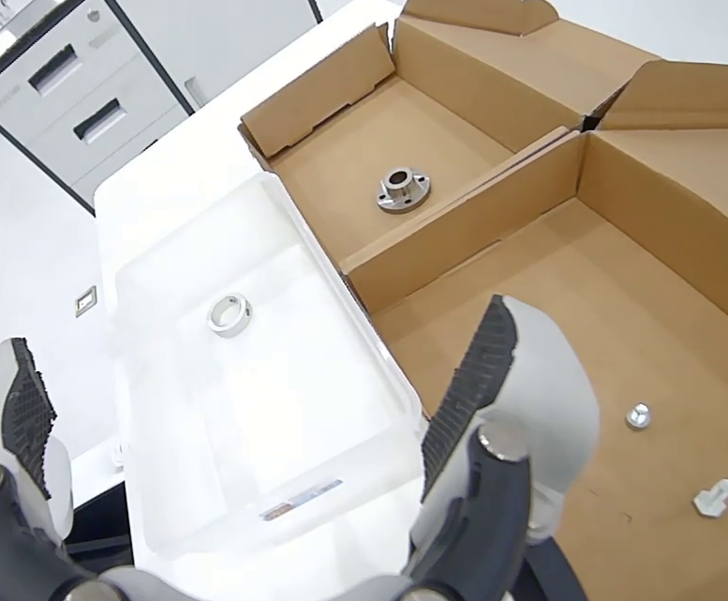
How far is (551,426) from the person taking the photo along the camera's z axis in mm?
84

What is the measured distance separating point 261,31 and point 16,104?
564mm

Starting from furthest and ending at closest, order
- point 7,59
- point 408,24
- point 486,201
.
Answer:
point 7,59
point 408,24
point 486,201

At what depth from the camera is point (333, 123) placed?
601 mm

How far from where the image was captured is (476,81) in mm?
482

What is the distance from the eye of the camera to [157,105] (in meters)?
0.983

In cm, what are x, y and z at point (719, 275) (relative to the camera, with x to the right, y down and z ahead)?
(22.5, -1.6, 32.6)

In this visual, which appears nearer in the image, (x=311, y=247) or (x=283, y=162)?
(x=311, y=247)

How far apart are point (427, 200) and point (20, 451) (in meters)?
0.436

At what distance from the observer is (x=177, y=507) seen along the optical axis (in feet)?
1.225

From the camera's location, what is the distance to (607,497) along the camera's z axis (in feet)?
0.972

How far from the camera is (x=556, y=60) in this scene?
1.652 feet

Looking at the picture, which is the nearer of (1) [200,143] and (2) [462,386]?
(2) [462,386]

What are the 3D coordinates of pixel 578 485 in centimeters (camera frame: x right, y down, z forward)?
(13.2, 11.6, 30.5)

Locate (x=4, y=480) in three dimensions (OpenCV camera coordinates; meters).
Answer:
(-0.065, 0.033, 0.069)

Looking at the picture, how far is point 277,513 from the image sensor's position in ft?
0.957

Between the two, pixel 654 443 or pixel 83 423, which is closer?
pixel 654 443

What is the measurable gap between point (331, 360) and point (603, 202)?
0.840ft

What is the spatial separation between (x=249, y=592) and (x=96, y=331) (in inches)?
64.45

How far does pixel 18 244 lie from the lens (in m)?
2.257

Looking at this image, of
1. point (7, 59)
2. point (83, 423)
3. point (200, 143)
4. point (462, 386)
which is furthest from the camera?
point (83, 423)

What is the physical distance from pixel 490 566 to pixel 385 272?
32.7cm

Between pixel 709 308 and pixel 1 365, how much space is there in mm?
402
